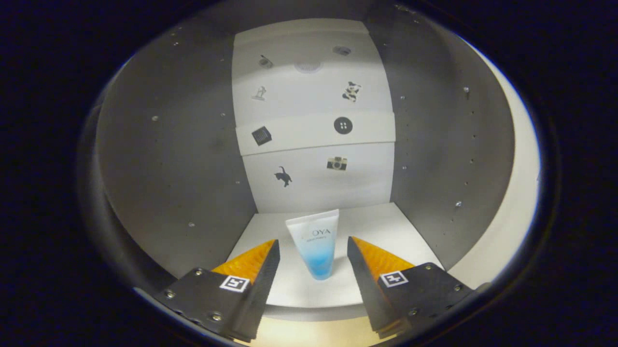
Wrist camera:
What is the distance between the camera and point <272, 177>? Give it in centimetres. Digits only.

34.7

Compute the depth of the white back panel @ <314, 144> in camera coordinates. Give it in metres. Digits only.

0.316

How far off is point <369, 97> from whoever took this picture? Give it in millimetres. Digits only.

275

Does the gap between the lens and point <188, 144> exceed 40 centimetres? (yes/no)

no

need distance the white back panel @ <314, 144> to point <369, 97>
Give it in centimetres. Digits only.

17.0

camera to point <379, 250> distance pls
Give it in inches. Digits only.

4.4

